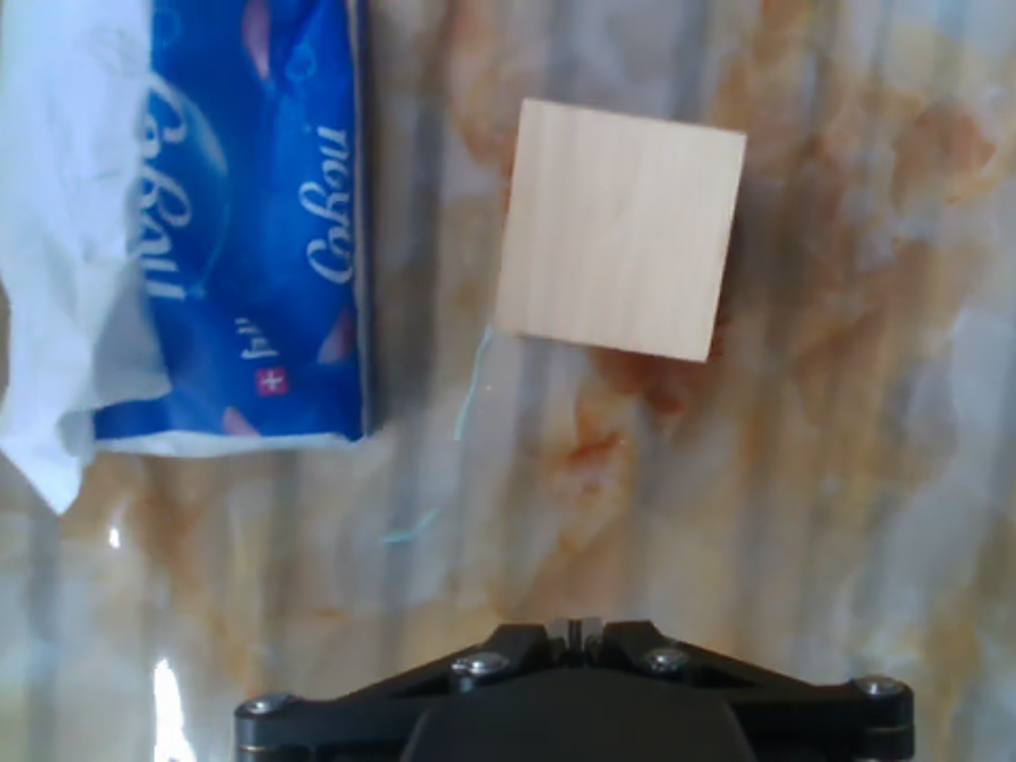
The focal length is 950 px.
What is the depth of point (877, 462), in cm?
32.1
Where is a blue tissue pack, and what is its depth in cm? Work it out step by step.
Position in the image: (250, 246)
Endpoints: (134, 227), (367, 227)
Size in pixels = 367 - 134 = 233 px
Physical size ≈ 6.6 cm
Depth = focal length · physical size / size in pixels = 950 · 6.6 / 233 = 26.9 cm
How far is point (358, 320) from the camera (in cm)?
29.8
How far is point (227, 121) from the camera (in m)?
0.269
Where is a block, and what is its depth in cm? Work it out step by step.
Position in the image: (621, 210)
Endpoints: (598, 346), (635, 116)
Size in pixels = √((635 - 598)² + (346 - 116)²) = 233 px
Physical size ≈ 6.1 cm
Depth = focal length · physical size / size in pixels = 950 · 6.1 / 233 = 24.9 cm
